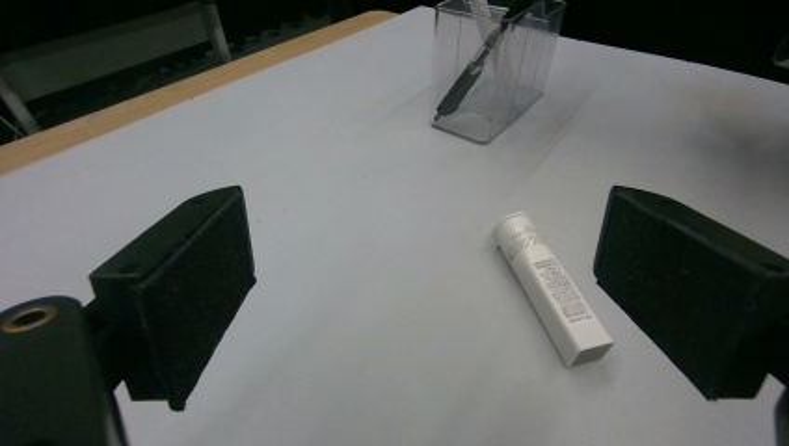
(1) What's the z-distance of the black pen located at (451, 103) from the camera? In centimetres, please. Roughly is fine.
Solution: 34 cm
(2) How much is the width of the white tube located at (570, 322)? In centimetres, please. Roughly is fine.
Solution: 2 cm
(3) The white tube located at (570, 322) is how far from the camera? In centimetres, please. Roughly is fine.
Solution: 19 cm
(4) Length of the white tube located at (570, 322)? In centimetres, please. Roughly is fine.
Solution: 9 cm
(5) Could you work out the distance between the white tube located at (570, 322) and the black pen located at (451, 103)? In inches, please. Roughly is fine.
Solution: 8 in
